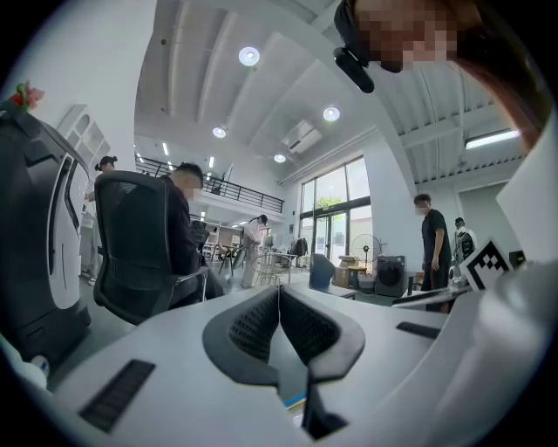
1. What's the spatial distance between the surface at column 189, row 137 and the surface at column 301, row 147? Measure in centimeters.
Around 493.0 cm.
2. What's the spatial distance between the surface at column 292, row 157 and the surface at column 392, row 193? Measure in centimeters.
Around 465.6 cm.
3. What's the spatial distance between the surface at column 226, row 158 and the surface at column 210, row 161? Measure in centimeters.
Around 74.2 cm.
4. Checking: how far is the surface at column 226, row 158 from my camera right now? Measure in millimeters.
5594 mm.
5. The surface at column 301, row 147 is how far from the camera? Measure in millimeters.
Approximately 5305 mm.
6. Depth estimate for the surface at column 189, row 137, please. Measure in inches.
Roughly 177.2 in from the viewpoint.
